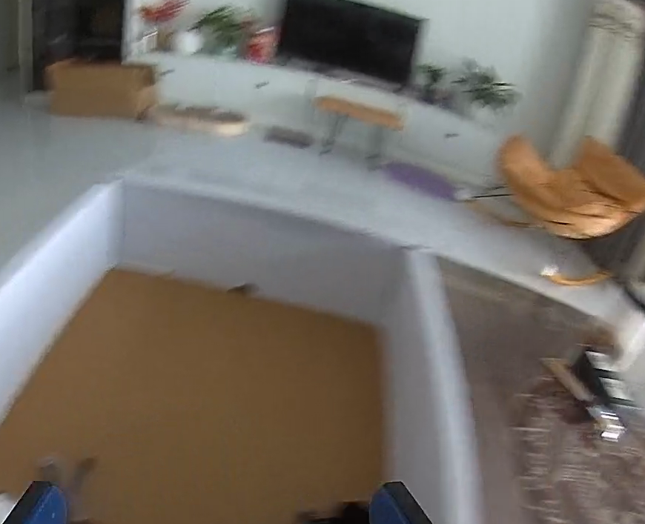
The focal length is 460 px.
1. Can you tell how far the orange chair is from the camera (meters)? Not visible? Then just say 'none'.
2.03 m
2. Does the gap between the lens and the large white-walled box at (47, 268) exceed 0.52 m? Not visible? Then just say 'none'.
No
3. Locate a cardboard box with one point. Not visible? Then just say 'none'.
(99, 87)
4. The point at (438, 136) to the point at (429, 152), how far (meters)?
0.12 m
5. Give a pixel on the TV, and its distance along the optical axis in meters. Not visible? Then just say 'none'.
(348, 35), 2.66 m
6. Checking: how far is the point at (167, 91) from my camera right now (meters)?
2.73 m
